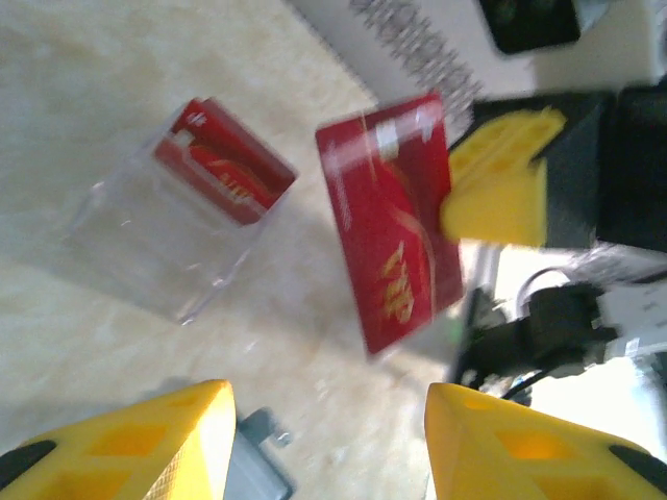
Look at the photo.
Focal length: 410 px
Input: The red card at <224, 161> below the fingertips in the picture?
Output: no
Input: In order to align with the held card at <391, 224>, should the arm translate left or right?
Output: right
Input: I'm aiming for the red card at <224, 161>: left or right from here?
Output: left
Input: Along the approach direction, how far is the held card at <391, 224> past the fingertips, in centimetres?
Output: approximately 6.4 cm
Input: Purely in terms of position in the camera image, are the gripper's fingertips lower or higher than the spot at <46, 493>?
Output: higher
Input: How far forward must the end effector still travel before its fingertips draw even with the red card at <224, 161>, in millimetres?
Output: approximately 233 mm
